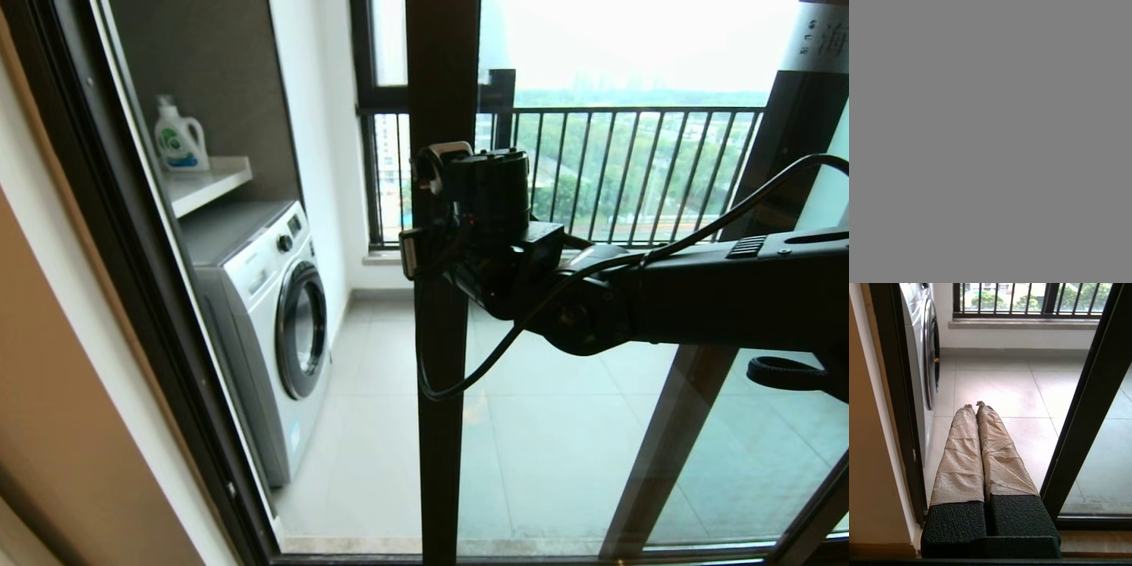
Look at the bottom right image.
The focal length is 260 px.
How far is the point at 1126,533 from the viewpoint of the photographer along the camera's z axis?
1026 millimetres

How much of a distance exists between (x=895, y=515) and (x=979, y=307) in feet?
6.07

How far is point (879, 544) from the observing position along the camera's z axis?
2.832 ft

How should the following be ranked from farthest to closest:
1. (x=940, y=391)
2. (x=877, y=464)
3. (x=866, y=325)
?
(x=940, y=391), (x=877, y=464), (x=866, y=325)

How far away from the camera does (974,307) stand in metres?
2.10

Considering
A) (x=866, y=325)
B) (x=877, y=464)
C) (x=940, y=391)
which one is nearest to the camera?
(x=866, y=325)

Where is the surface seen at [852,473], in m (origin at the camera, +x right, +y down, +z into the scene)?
(-0.358, 0.129, 0.608)

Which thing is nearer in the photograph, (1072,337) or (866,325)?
(866,325)

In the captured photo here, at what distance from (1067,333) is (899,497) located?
6.624ft

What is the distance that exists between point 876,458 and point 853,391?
0.640 ft

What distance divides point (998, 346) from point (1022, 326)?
9.73 inches

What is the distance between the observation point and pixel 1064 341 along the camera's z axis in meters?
2.27

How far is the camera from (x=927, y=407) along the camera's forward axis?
1.08m

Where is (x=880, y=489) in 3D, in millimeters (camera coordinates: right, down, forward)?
(-304, 180, 661)

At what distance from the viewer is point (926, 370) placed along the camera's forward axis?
96.7 cm

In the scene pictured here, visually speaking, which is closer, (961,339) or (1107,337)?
(1107,337)

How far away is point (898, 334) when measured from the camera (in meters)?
0.49

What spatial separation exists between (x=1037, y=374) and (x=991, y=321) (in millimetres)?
577

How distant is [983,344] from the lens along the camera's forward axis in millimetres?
2201

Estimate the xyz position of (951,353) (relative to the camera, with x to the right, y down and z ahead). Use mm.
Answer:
(-345, -624, 2205)

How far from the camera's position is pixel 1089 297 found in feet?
7.05

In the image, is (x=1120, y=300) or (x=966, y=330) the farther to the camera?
(x=966, y=330)

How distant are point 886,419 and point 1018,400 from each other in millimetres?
1309
